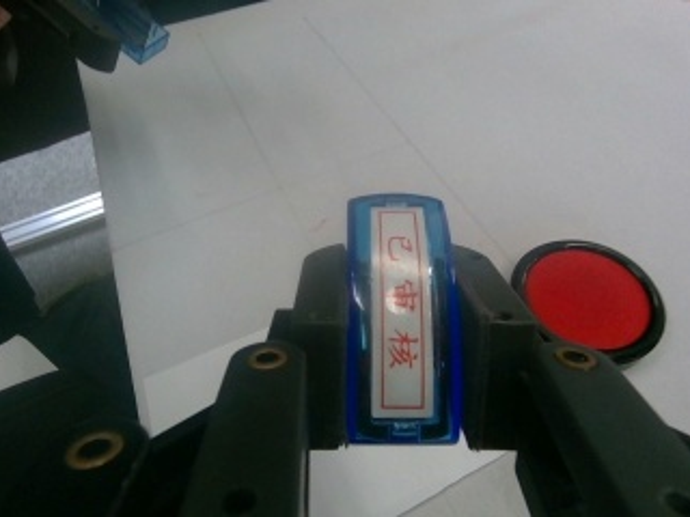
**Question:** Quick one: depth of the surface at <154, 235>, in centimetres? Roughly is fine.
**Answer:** approx. 28 centimetres

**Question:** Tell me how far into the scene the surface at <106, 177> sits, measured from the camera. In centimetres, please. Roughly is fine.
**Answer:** approx. 32 centimetres

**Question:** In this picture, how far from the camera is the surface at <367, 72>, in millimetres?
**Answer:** approx. 366 millimetres

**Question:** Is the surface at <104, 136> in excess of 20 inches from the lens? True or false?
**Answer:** false

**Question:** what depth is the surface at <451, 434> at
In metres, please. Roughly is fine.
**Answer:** approx. 0.08 metres

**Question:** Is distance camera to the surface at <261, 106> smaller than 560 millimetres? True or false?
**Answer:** true

